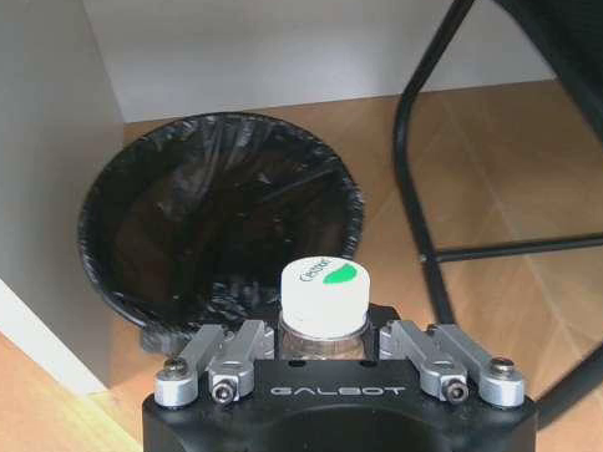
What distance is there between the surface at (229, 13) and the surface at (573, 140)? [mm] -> 688 mm.
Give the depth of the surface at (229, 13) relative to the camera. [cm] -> 79.1 cm.
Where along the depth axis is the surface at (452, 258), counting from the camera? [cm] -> 78.1 cm.
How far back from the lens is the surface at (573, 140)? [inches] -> 36.9 in.
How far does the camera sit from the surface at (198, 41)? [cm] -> 82.8 cm.
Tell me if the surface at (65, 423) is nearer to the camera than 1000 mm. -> Yes.
